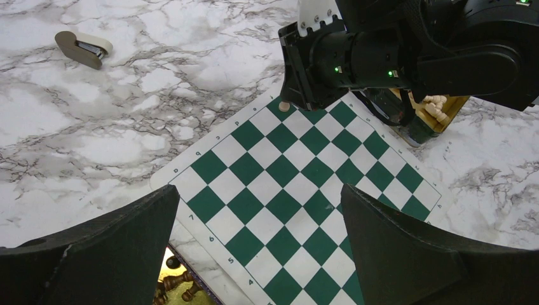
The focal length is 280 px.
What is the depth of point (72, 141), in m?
0.360
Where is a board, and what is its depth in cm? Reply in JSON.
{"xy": [259, 177], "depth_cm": 38.9}
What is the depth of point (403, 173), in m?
0.438
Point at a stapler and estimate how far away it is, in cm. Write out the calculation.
Location: (84, 47)
Opposite edges: (76, 61), (86, 34)
Size in the image = √((86 - 76)² + (61 - 34)²) = 29 px
Actual size ≈ 4.1 cm
Depth = focal length × actual size / size in the image = 280 × 4.1 / 29 = 39.6 cm
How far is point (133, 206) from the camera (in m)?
0.109
